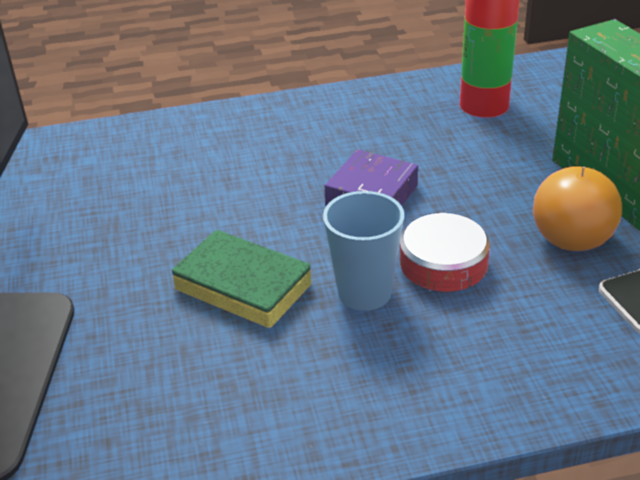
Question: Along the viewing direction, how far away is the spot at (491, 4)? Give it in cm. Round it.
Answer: Estimated at 104 cm.

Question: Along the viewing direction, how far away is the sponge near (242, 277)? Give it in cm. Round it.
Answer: Estimated at 87 cm.

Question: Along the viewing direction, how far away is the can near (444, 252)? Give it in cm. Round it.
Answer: Estimated at 88 cm.

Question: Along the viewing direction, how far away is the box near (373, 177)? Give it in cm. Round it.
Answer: Estimated at 99 cm.

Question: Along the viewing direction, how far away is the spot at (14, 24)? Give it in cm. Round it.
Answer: Estimated at 344 cm.

